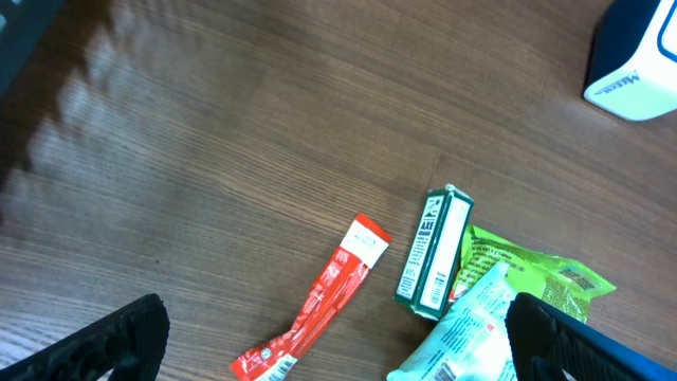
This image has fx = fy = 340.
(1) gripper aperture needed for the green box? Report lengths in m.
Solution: 0.036 metres
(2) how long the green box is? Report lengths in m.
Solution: 0.097 metres
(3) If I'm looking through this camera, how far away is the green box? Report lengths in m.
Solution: 0.252 metres
